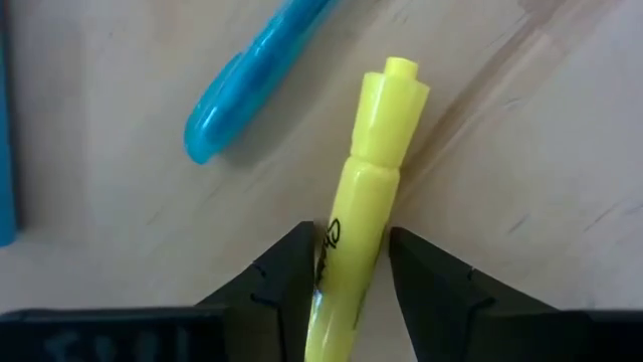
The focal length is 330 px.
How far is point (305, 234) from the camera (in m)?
0.094
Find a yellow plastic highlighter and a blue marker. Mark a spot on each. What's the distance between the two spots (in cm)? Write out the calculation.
Yellow plastic highlighter: pixel (367, 191), depth: about 7.9 cm
Blue marker: pixel (241, 91), depth: about 8.3 cm
Offset in the image plane: about 4.1 cm
Depth offset = 8.3 - 7.9 = 0.4 cm
Total distance = sqrt(offset in the image plane^2 + depth offset^2) = sqrt(4.1^2 + 0.4^2) = 4.1 cm
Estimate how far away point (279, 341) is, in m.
0.064
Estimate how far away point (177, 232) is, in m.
0.101
